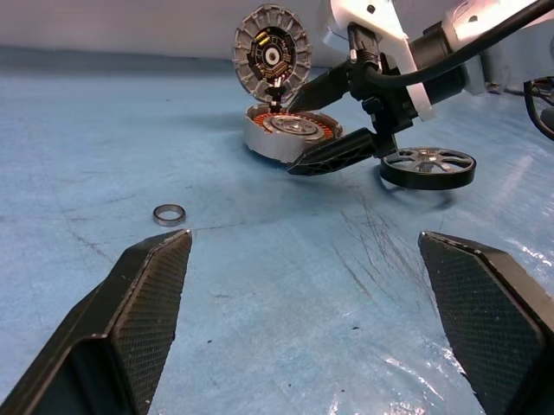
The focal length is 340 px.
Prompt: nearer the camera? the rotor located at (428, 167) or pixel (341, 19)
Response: Pixel (341, 19) is closer.

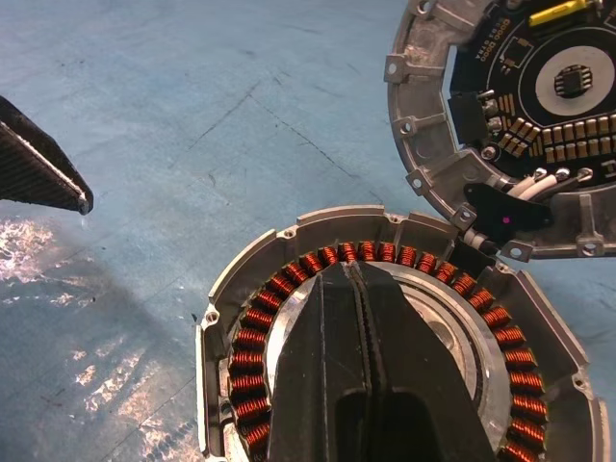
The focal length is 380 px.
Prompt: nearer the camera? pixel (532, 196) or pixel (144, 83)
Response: Pixel (532, 196) is closer.

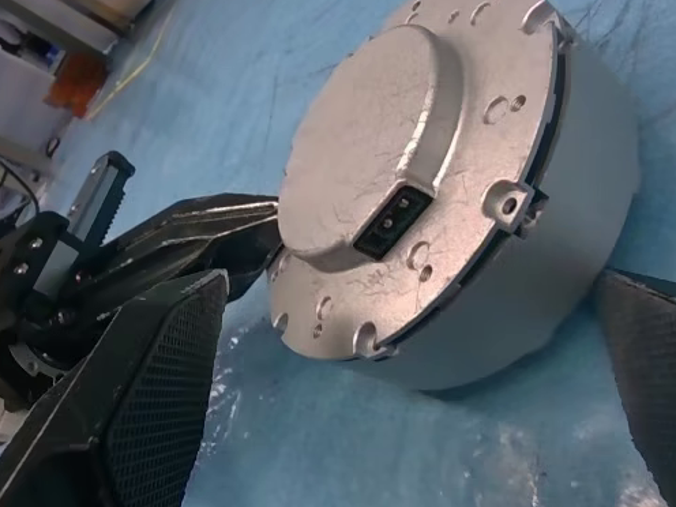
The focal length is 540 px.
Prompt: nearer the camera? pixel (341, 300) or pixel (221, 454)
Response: Pixel (341, 300) is closer.

